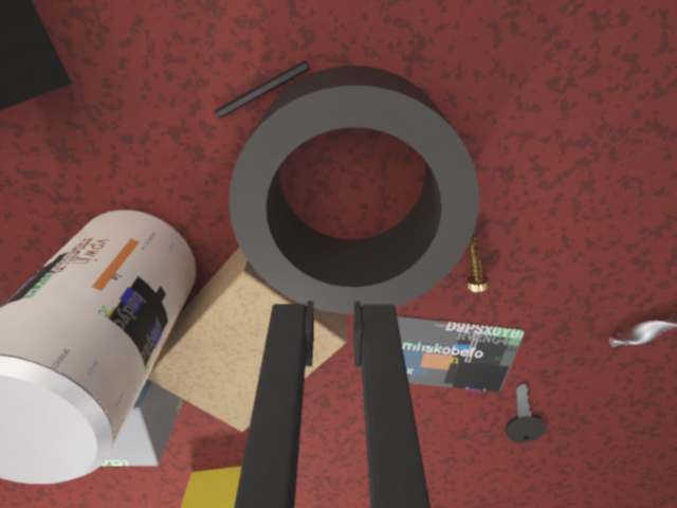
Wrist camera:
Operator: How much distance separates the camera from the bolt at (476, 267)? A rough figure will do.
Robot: 27cm, roughly.
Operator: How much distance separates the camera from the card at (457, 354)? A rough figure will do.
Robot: 31cm, roughly.
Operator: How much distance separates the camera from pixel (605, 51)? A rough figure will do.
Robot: 22cm, roughly.
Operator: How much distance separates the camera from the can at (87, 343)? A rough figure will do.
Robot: 18cm, roughly.
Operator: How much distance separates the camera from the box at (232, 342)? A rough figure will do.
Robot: 24cm, roughly.
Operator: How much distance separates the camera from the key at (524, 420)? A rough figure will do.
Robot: 34cm, roughly.
